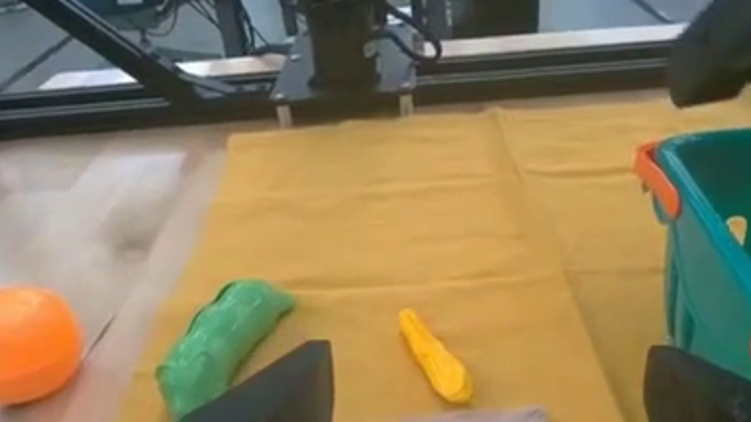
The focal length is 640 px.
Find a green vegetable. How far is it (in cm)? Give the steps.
Position in the image: (218, 340)
Edge pixels: (190, 324), (241, 366)
Size in the image = √((241 − 190)² + (366 − 324)²) = 66 px
Actual size ≈ 3.1 cm
Distance from the camera = focal length × actual size ÷ size in the image = 640 × 3.1 ÷ 66 = 30.1 cm
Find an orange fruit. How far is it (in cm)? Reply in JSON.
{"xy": [12, 342], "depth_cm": 28.1}
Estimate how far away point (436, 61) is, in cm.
59.2
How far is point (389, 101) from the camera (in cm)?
54.4
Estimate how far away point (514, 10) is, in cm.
219.8
